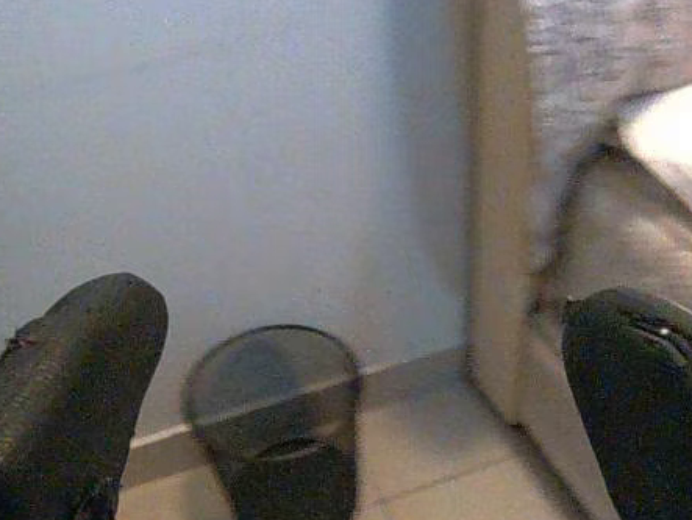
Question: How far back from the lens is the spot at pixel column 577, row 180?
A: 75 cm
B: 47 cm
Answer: A: 75 cm

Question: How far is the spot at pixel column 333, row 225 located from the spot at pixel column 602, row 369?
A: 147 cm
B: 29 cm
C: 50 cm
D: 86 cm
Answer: D: 86 cm

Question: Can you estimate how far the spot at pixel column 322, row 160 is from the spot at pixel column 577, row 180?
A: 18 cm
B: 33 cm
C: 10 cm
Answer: B: 33 cm

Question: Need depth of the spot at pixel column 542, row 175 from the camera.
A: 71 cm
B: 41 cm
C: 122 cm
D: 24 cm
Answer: A: 71 cm

